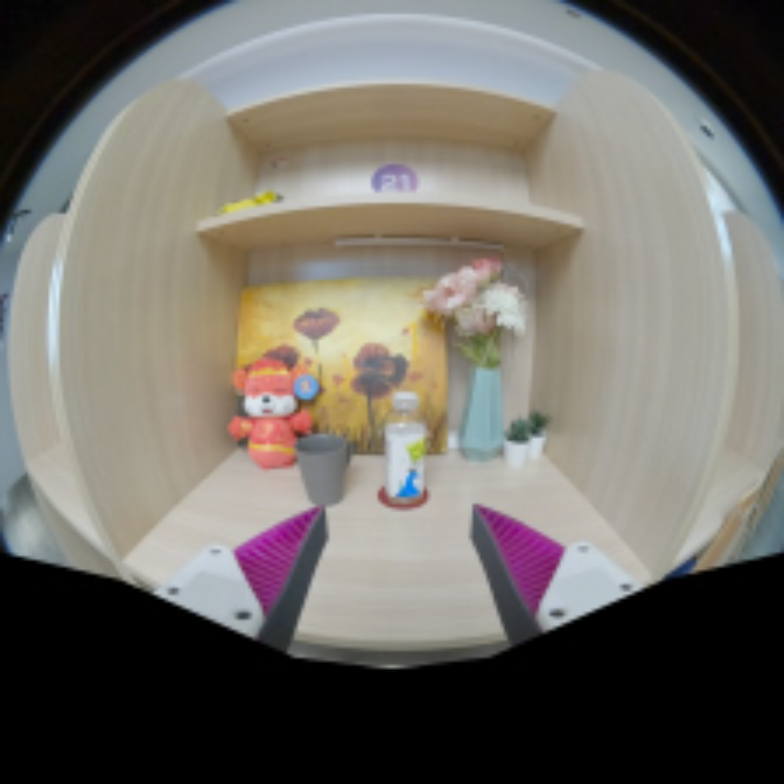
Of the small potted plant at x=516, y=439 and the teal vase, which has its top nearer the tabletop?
It's the small potted plant.
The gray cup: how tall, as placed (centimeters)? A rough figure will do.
It stands 10 centimeters high.
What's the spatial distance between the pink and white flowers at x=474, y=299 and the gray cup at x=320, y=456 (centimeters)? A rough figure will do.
roughly 39 centimeters
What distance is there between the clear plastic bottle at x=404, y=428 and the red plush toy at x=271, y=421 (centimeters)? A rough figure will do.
Looks like 29 centimeters.
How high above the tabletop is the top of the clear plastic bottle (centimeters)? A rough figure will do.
It reaches 18 centimeters.
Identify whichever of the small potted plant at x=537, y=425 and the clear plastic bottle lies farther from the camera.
the small potted plant
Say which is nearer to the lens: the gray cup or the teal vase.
It's the gray cup.
